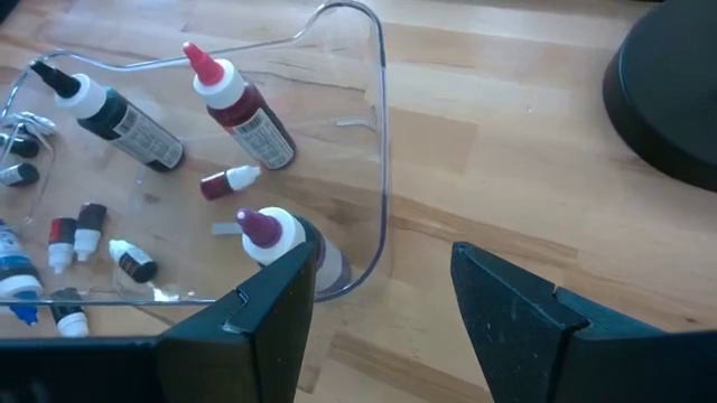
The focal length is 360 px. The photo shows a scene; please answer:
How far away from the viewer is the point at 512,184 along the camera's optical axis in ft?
0.846

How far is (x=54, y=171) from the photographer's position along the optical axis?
36.2 centimetres

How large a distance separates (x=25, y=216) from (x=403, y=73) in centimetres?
38.1

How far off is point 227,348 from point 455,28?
33.2 centimetres

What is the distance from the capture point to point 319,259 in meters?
0.191

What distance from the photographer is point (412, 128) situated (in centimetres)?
29.1

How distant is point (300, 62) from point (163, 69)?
155mm

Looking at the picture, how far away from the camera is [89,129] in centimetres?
26.4

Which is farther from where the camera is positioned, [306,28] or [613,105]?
[306,28]

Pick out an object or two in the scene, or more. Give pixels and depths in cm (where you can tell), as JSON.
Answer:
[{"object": "small red bottle", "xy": [230, 178], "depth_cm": 29.8}, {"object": "clear plastic tray", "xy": [379, 133]}]

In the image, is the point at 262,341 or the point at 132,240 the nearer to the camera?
the point at 262,341

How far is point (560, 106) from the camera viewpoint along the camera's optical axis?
0.270 meters

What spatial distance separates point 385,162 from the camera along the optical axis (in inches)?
11.23

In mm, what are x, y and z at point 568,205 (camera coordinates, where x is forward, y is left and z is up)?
(244, -141, -3)

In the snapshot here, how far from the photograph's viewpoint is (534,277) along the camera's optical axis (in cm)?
8.1

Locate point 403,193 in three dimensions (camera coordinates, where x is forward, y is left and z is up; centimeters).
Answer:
(27.3, -3.4, 0.6)

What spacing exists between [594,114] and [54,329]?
1.481 ft
